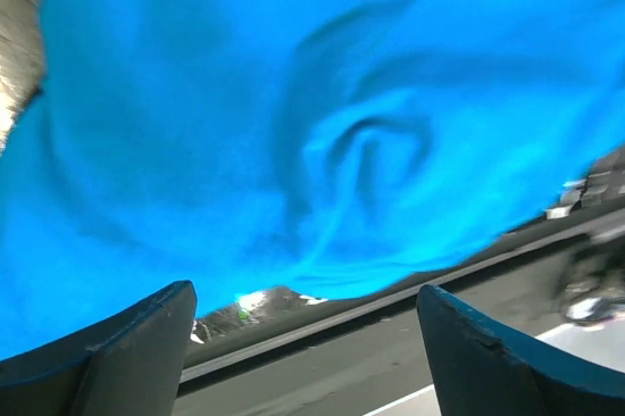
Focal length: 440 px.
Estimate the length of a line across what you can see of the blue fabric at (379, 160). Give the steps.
Real span ≈ 31.7 cm
Opposite edges: (0, 160), (592, 160)
Apparent span = 592 − 0 = 592 px
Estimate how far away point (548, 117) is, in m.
0.232
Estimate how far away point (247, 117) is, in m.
0.185
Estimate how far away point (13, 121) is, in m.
0.173
